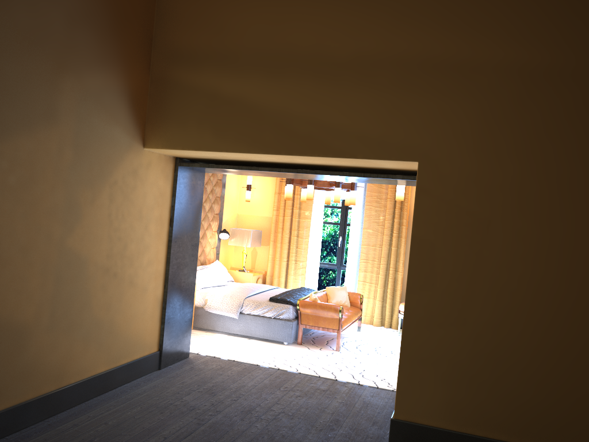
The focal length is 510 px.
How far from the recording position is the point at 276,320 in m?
6.77

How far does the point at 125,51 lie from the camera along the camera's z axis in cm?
434

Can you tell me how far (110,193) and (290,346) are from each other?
3350 millimetres

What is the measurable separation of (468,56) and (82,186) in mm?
3127

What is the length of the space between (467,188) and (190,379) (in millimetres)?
3193

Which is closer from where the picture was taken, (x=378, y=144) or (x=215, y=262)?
(x=378, y=144)

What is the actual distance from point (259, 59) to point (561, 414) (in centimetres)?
361

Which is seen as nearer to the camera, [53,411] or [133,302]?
[53,411]

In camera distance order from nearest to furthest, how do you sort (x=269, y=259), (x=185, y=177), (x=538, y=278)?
(x=538, y=278)
(x=185, y=177)
(x=269, y=259)

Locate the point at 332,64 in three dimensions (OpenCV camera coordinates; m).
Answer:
(0.31, -1.36, 4.16)

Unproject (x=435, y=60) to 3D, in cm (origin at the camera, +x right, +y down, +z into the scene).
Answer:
(108, -131, 391)

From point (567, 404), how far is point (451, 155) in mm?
1963

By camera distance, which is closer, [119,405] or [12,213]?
[12,213]

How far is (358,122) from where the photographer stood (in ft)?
13.4

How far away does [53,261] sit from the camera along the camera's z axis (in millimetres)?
3796

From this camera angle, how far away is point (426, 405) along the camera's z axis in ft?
12.8

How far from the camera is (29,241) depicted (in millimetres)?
3563

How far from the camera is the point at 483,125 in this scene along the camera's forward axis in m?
3.80

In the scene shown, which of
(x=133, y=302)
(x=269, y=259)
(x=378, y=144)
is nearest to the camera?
(x=378, y=144)

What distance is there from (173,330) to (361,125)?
9.74ft

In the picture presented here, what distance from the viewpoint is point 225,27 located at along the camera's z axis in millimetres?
4464

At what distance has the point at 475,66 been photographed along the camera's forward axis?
12.5 ft

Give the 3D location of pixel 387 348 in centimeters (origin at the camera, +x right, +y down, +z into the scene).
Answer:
(130, 162, 710)
